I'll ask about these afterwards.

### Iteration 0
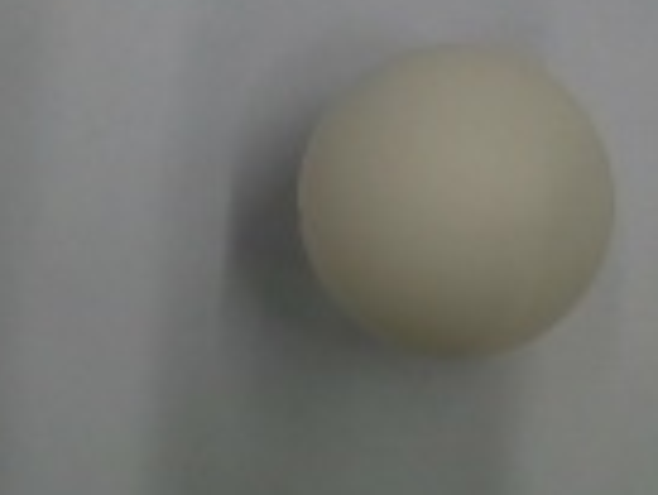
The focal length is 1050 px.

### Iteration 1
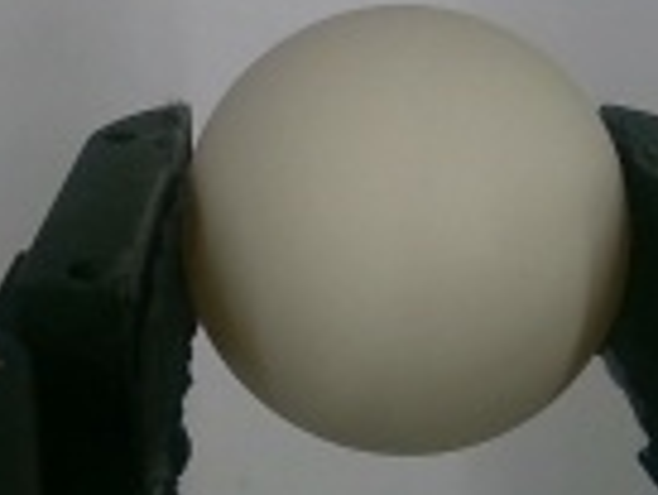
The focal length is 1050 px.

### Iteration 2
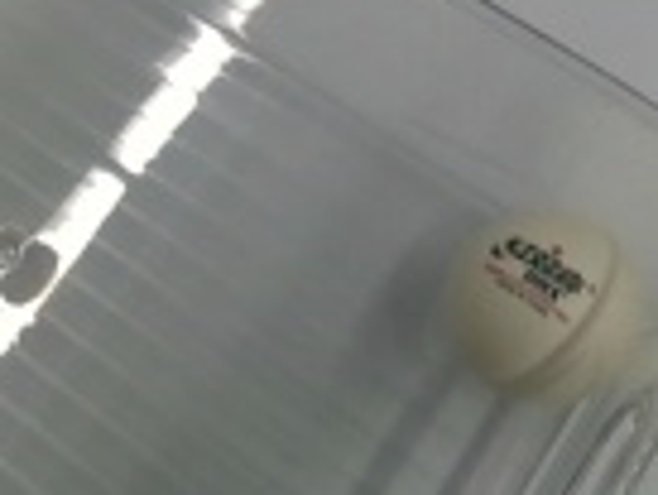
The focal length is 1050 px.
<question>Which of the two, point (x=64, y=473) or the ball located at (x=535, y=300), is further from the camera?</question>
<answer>point (x=64, y=473)</answer>
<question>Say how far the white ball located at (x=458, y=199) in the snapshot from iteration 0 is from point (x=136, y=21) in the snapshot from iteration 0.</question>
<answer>Somewhere around 66mm.</answer>
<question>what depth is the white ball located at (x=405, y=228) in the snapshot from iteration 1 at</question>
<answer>I'd say 75mm.</answer>
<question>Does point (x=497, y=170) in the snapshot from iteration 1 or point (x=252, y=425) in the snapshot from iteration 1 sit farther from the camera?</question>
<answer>It's point (x=252, y=425) in the snapshot from iteration 1.</answer>
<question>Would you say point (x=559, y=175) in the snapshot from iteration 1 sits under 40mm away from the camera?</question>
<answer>no</answer>
